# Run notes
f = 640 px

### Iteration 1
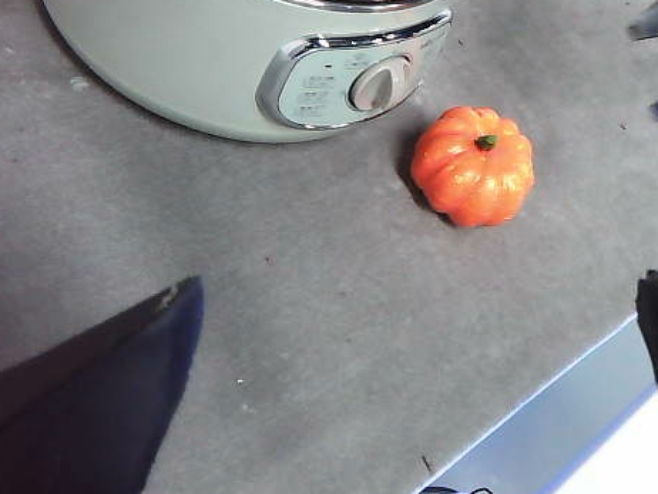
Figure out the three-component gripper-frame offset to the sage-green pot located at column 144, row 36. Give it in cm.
Left by 14.1 centimetres; up by 1.7 centimetres; forward by 21.5 centimetres.


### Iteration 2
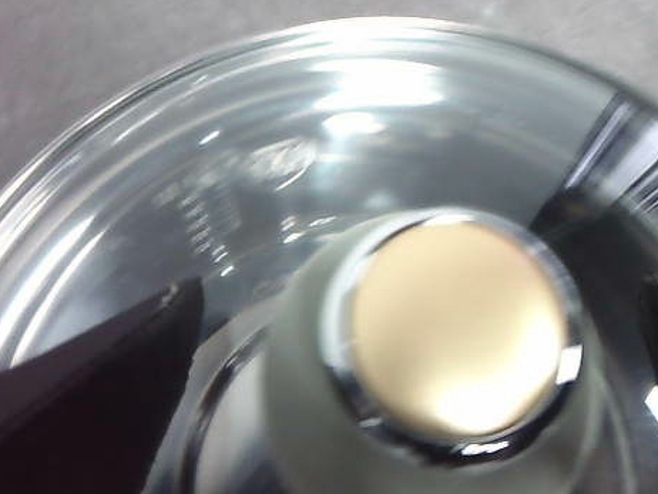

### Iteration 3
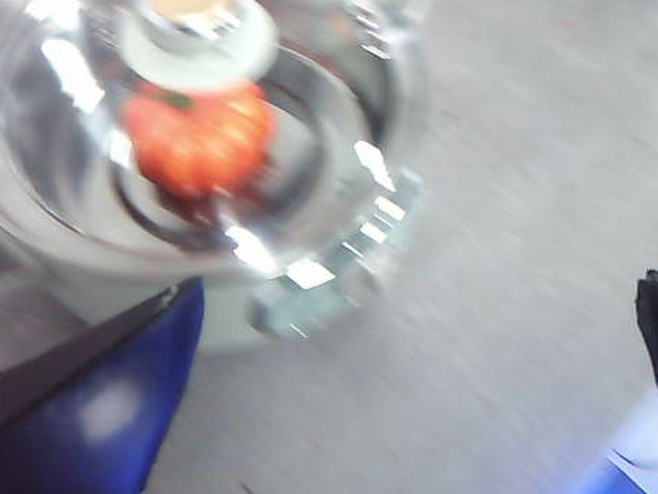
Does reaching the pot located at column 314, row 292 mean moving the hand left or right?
Left.

